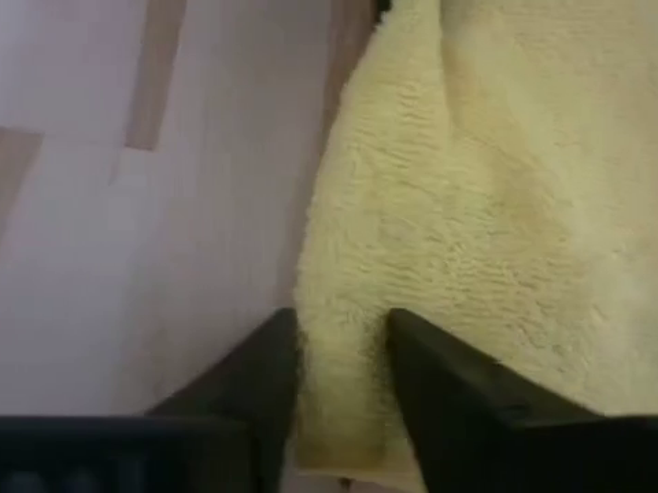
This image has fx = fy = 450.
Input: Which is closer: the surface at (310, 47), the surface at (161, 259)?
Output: The surface at (161, 259).
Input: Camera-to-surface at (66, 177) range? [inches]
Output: 4.2 inches.
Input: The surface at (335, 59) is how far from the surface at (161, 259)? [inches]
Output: 3.0 inches.
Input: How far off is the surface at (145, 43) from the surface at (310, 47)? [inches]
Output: 1.8 inches.
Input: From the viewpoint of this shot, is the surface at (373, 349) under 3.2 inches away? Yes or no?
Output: No.
